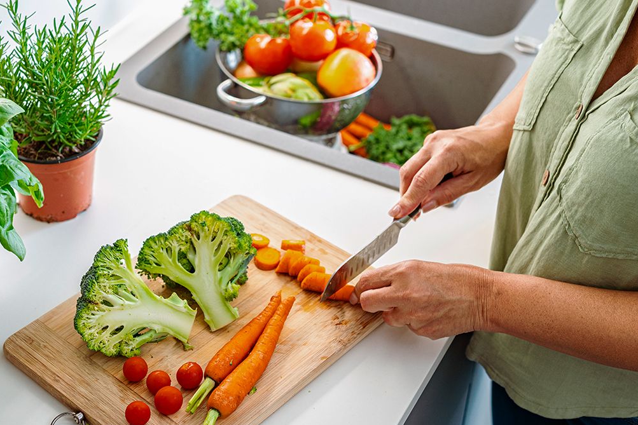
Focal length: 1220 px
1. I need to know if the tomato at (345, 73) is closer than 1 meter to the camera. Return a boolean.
False
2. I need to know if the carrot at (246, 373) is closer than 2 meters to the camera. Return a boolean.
True
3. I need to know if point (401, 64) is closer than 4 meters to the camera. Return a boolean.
True
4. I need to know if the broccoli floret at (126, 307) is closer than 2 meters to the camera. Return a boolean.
True
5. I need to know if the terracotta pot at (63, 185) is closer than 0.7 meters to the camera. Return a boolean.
False
